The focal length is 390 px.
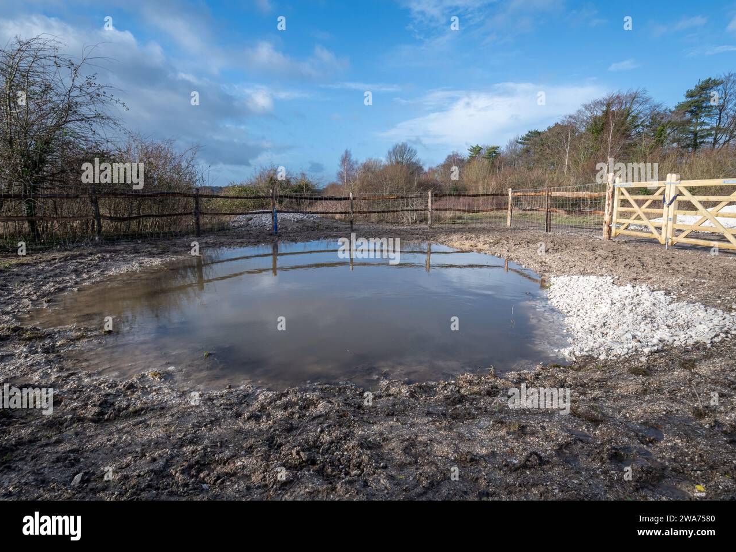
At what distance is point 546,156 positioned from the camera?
95.5 feet

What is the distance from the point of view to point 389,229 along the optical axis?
1600 centimetres

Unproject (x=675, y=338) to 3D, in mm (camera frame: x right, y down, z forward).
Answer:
(3124, 629, 3930)

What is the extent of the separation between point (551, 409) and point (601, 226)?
14.4 metres

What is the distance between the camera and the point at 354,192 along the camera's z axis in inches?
823

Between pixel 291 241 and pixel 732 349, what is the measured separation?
10812 millimetres

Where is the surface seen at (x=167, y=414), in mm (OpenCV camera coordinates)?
(-1371, 950, 2660)

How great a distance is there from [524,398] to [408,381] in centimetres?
90

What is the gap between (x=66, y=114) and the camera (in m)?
9.85

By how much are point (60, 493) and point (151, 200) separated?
11.9 metres

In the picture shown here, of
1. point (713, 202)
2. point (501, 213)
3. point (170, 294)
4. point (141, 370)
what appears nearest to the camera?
point (141, 370)

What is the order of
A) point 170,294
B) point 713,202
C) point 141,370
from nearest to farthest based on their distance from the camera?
point 141,370 < point 170,294 < point 713,202

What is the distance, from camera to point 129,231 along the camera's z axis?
455 inches

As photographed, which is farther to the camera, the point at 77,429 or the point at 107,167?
the point at 107,167

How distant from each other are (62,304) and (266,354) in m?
3.57

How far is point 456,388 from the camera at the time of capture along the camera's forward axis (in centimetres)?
309

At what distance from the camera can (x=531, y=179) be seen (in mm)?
22460

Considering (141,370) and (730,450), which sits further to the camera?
(141,370)

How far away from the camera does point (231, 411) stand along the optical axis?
270 centimetres

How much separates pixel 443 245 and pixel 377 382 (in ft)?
30.8

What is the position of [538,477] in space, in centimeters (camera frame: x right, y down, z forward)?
(88, 104, 200)

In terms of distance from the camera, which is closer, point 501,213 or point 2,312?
point 2,312

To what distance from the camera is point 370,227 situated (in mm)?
16874
